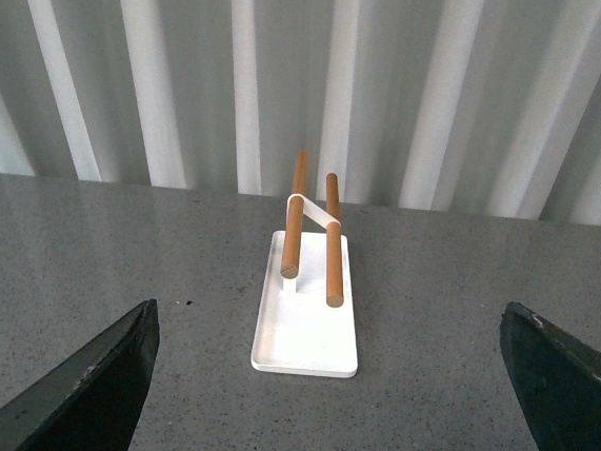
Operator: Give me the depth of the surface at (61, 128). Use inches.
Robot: Depth: 28.8 in.
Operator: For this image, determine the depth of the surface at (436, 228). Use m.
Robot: Maybe 0.676 m.
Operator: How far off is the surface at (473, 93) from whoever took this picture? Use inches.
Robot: It's roughly 24.6 in from the lens.
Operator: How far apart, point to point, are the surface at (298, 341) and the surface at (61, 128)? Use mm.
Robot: Looks like 588 mm.
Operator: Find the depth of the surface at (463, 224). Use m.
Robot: Roughly 0.687 m from the viewpoint.
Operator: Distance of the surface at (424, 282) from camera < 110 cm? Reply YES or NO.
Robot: YES
